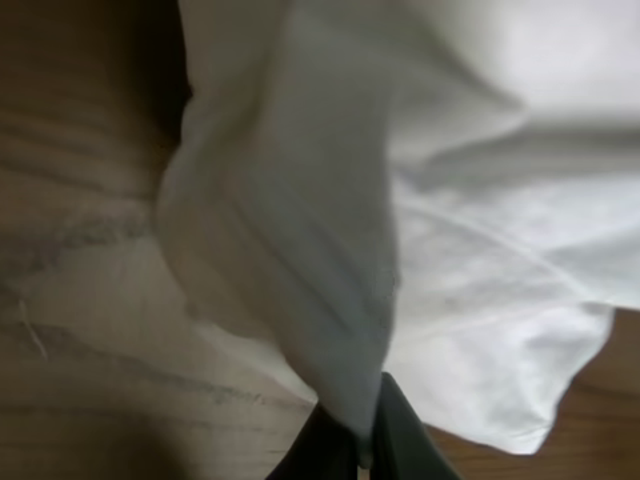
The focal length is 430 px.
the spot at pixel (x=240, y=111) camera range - 132 millimetres
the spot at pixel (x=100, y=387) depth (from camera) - 156 millimetres
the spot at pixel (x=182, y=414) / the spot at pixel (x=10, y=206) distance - 90 millimetres
